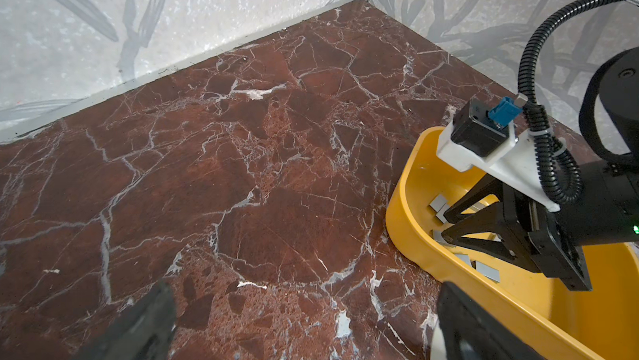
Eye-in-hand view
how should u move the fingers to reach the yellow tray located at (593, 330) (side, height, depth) 0.294 meters right / 0.191 meters down / 0.098 meters forward
